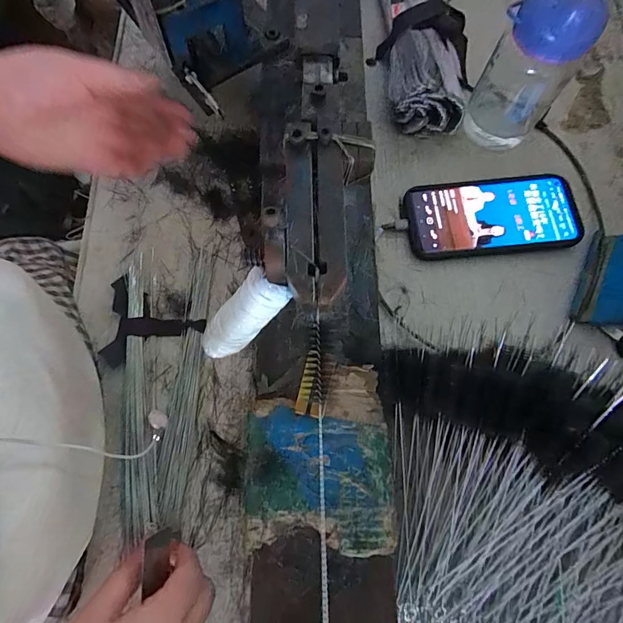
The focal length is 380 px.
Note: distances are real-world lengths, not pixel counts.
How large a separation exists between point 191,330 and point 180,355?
0.081 feet

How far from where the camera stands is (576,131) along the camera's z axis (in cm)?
40.2

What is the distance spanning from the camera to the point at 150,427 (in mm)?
319

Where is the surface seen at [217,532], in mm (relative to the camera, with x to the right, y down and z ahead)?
(-77, 181, 307)

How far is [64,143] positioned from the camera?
0.285 m

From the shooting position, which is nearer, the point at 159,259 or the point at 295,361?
the point at 295,361

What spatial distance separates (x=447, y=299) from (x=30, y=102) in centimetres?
35.9

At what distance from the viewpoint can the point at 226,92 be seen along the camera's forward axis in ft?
1.273

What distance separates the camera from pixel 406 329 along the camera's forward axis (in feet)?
1.138

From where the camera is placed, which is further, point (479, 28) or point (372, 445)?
point (479, 28)

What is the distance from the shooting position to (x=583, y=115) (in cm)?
40.6

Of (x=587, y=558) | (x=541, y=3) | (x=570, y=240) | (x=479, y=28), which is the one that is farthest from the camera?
(x=479, y=28)

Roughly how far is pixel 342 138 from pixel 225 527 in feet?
1.002

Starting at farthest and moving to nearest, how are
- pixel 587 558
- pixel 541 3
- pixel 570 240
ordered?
pixel 570 240 → pixel 541 3 → pixel 587 558

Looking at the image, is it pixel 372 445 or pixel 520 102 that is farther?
pixel 520 102

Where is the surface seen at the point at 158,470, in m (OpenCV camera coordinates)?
(-0.129, 0.134, 0.317)

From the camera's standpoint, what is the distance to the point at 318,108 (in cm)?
23.3

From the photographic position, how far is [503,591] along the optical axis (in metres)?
0.264

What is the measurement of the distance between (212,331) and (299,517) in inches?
5.78

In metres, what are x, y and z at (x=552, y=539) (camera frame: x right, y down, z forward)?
(0.164, 0.155, 0.256)

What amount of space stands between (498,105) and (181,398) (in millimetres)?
426

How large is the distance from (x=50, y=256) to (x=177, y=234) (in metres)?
0.149

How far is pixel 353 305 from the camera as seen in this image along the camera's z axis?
314 millimetres
